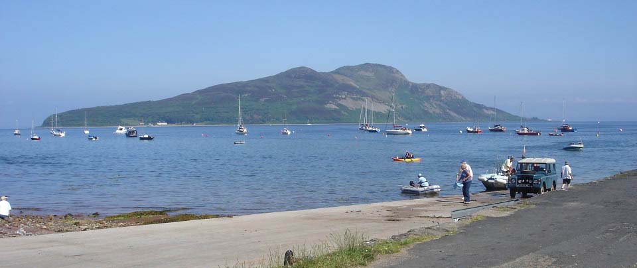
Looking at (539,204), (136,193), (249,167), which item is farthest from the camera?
(249,167)

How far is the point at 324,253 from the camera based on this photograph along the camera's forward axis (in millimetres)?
13867

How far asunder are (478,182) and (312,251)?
3233 centimetres

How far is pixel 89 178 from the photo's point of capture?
53062 millimetres

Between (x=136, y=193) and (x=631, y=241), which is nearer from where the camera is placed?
(x=631, y=241)

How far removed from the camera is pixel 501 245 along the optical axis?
14211 millimetres

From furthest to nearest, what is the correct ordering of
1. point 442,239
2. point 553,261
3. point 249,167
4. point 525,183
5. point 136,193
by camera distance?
point 249,167, point 136,193, point 525,183, point 442,239, point 553,261

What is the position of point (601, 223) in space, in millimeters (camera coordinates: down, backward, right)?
(2648, -17734, 8397)

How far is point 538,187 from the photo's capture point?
28281mm

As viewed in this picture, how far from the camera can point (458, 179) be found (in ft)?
88.3

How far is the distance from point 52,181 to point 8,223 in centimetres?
2938

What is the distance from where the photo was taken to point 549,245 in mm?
14195

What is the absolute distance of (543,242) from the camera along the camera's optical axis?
14570mm

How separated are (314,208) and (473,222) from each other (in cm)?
1431

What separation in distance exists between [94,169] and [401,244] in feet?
183

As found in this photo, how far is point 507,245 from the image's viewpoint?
14289mm

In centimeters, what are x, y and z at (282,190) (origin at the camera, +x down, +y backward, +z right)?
(395, -4212, -255)

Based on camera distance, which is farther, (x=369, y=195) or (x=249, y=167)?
(x=249, y=167)

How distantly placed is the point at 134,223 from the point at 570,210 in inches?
659

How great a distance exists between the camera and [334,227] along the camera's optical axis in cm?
2100

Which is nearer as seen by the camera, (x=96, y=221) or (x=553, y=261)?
(x=553, y=261)

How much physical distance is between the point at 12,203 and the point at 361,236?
84.2 ft

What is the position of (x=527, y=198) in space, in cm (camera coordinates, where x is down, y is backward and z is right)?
(273, -2519, 879)
